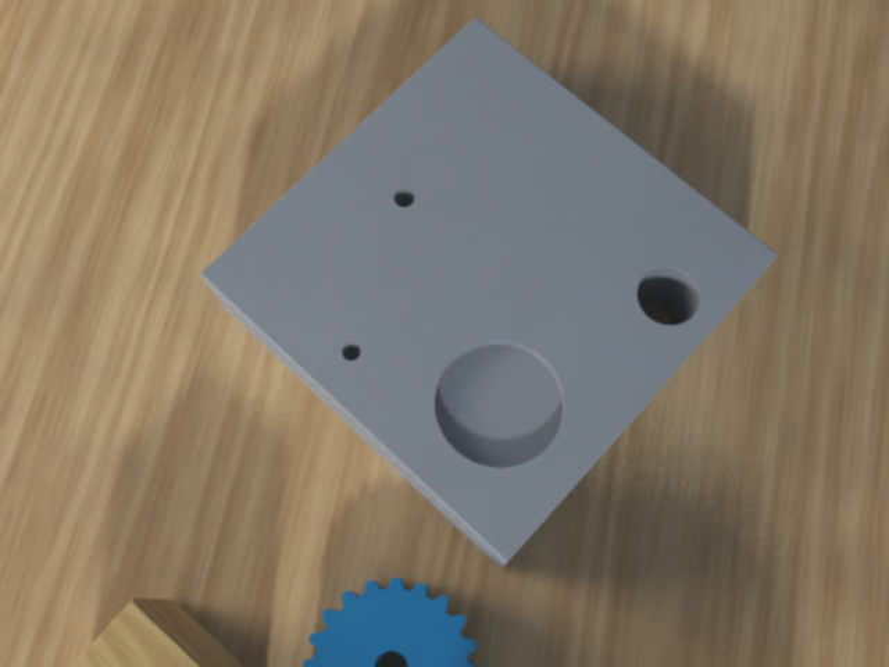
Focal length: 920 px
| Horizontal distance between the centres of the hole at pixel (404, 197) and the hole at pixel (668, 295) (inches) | 3 inches |
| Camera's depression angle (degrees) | 73° |
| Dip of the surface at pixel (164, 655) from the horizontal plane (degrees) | 0° |
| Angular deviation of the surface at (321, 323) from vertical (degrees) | 90° |
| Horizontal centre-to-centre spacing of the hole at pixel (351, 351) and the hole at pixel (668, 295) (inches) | 3 inches |
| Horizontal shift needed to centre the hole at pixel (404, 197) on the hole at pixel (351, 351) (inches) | 2 inches |
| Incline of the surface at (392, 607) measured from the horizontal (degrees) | 0° |
